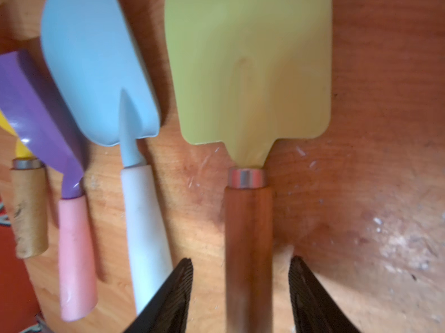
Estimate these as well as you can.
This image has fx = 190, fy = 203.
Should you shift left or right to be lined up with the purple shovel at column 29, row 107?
Left

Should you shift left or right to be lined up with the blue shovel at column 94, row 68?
Left

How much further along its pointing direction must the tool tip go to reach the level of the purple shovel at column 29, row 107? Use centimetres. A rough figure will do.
About 7 centimetres

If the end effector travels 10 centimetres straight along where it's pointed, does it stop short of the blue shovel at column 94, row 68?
No

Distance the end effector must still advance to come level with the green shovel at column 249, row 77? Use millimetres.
About 30 millimetres

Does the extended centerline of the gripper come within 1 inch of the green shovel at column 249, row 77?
No

